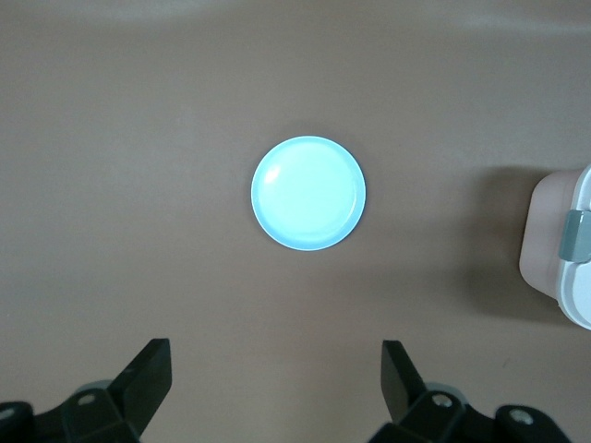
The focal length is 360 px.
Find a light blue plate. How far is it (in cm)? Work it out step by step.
Pixel: (308, 184)
Edge pixels: (251, 193), (365, 193)
Size in pixels = 365 − 251 = 114 px
Actual size ≈ 18.5 cm
Distance from the camera = focal length × actual size ÷ size in pixels = 360 × 18.5 ÷ 114 = 58.4 cm
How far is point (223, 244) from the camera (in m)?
0.612
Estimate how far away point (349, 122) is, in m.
0.589
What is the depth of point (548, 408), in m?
0.624
